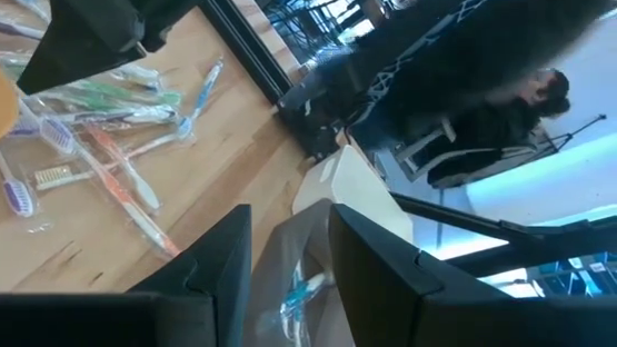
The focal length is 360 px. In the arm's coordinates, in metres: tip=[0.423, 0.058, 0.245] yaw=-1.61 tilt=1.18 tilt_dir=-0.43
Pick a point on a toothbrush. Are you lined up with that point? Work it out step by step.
Toothbrush: pixel (146, 194)
Where the gripper would land if it went straight down: (36, 342)
Gap right in the picture ≈ 0.051 m
Gap up in the picture ≈ 0.142 m
Picture right, in the arm's axes = (cos(yaw), sin(yaw)) = (cos(-1.61), sin(-1.61)) = (-0.039, -0.999)
Picture up, in the arm's axes = (-sin(yaw), cos(yaw)) = (0.999, -0.039)
Move = gap right * picture right + gap up * picture up = 0.051 * (-0.039, -0.999) + 0.142 * (0.999, -0.039) = (0.140, -0.056) m
Target = tip + move = (0.423, 0.058) + (0.140, -0.056) = (0.563, 0.002) m
Distance to move = sqrt(0.140^2 + (-0.056)^2) = 0.151 m
Lined up (within 0.02 m)? 0.151 >= 0.02, so no
